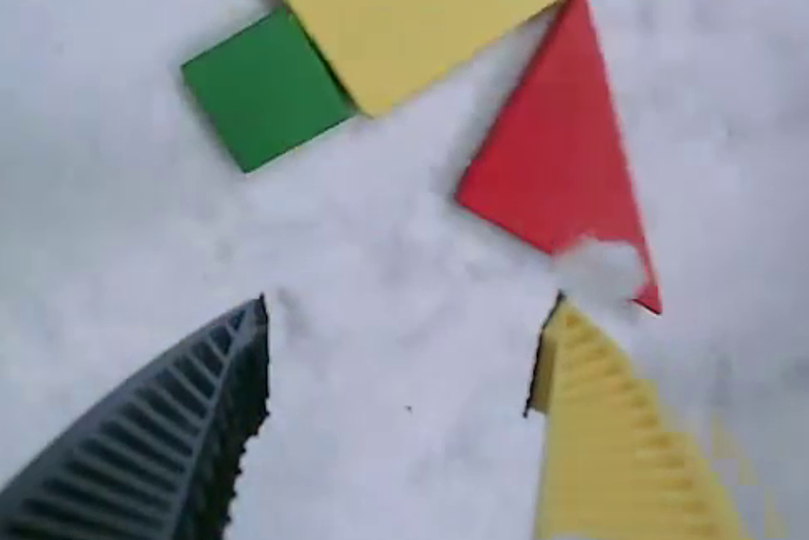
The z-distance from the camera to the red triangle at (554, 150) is 20.7 centimetres.
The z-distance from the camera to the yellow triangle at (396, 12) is 20.2 centimetres.
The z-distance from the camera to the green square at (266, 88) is 20.6 centimetres.
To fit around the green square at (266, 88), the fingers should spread 3.6 centimetres.
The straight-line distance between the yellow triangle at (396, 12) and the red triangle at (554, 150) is 5.8 centimetres.
